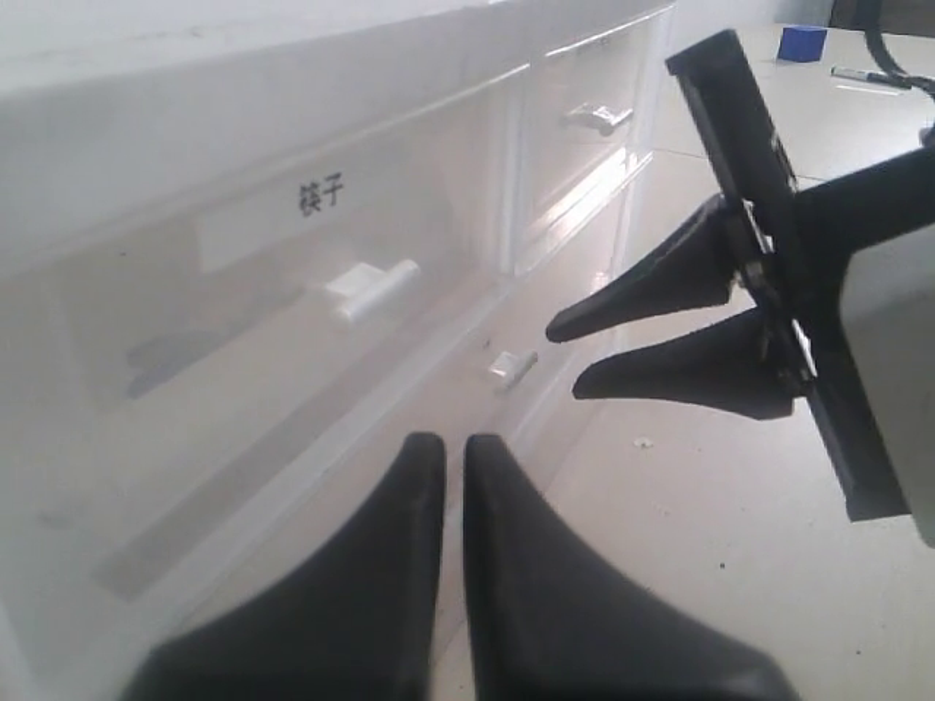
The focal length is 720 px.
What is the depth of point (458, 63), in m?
0.121
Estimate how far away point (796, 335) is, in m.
0.236
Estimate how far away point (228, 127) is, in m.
0.082
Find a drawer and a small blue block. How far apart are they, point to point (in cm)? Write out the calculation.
Drawer: pixel (212, 351), depth ≈ 9.5 cm
Small blue block: pixel (804, 43), depth ≈ 136.2 cm
Gap in the image plane ≈ 84.7 cm
Depth gap = 136.2 − 9.5 = 126.7 cm
Total distance = √(gap in the image plane² + depth gap²) = √(84.7² + 126.7²) = 152.4 cm
